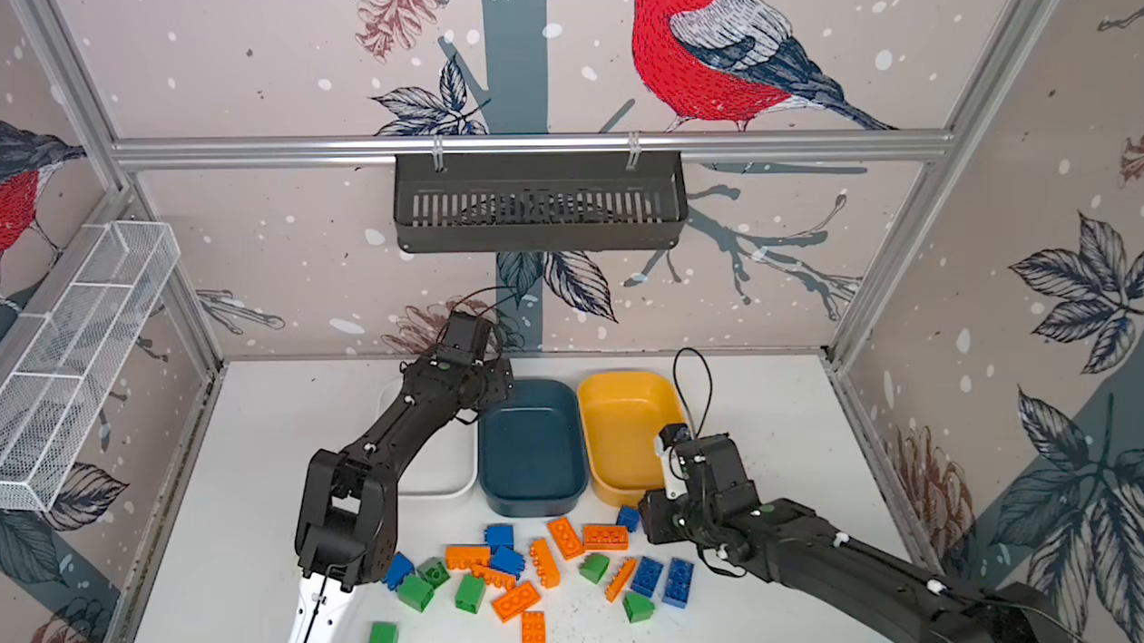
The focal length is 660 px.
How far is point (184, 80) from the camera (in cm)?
90.0
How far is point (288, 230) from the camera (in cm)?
107.7
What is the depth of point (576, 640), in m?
0.891
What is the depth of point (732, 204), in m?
1.042
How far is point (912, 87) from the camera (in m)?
0.906
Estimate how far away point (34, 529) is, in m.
0.817
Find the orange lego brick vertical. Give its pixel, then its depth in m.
(542, 555), 0.956 m
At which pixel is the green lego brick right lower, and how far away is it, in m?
(638, 608), 0.897 m
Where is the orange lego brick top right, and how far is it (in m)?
(596, 536), 0.977 m
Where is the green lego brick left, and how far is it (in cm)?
(414, 591), 91.7 cm
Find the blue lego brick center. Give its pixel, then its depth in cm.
(503, 558), 94.6 cm
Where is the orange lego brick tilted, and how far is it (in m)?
(507, 606), 0.919 m
